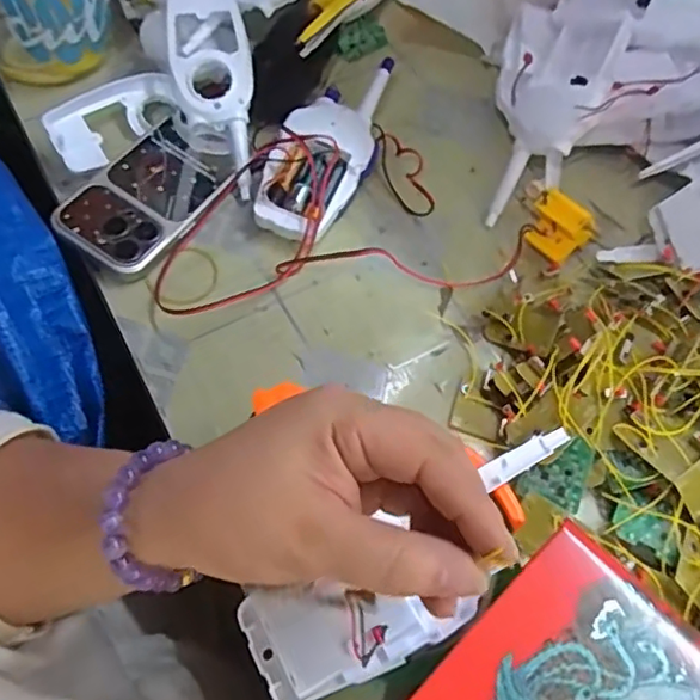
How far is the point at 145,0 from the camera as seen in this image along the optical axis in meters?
0.541

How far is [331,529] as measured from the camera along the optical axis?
0.208 meters

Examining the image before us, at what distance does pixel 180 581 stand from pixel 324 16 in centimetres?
44.3

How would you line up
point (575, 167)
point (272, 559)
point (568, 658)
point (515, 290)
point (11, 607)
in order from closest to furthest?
point (272, 559), point (568, 658), point (11, 607), point (515, 290), point (575, 167)

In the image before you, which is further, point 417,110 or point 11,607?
point 417,110

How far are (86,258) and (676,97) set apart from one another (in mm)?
410

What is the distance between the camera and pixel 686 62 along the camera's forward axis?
46.3cm

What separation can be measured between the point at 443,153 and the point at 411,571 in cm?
38.3

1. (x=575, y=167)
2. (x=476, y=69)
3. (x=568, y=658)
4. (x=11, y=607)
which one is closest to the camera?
(x=568, y=658)

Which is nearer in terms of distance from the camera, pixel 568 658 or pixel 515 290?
pixel 568 658

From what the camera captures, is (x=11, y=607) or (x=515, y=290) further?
(x=515, y=290)

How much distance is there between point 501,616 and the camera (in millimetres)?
268

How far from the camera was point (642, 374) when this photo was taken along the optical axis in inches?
15.17

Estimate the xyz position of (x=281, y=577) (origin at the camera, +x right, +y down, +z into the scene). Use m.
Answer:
(-0.022, 0.074, 0.222)

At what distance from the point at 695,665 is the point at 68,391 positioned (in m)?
0.373

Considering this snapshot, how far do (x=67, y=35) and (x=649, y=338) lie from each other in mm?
468

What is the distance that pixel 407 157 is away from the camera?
49.9 centimetres

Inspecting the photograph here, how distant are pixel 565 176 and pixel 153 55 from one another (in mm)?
325

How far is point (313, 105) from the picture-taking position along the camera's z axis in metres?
0.487

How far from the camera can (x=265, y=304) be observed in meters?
0.450

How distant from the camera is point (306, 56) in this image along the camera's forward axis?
0.535m

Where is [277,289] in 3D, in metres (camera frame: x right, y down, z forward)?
(-0.048, -0.040, 0.452)

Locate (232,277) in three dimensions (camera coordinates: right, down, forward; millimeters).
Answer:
(-79, -49, 458)
